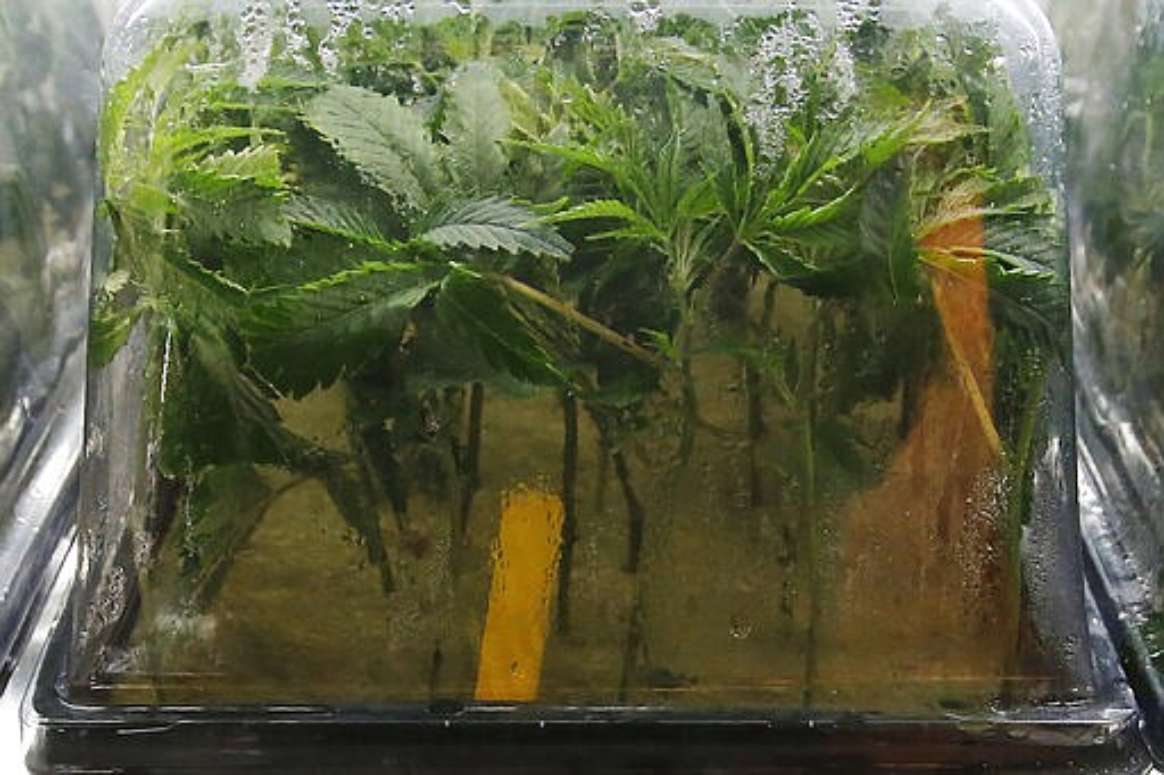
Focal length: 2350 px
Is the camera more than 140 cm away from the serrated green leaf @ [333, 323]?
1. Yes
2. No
2
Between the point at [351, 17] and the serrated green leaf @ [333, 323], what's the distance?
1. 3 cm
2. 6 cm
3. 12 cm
3
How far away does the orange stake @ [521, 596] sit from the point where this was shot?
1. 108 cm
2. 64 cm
2
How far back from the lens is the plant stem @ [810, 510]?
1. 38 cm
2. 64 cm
2
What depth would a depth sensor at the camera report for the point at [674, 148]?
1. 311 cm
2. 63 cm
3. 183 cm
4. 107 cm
2
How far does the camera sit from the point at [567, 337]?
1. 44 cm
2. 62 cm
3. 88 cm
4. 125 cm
2
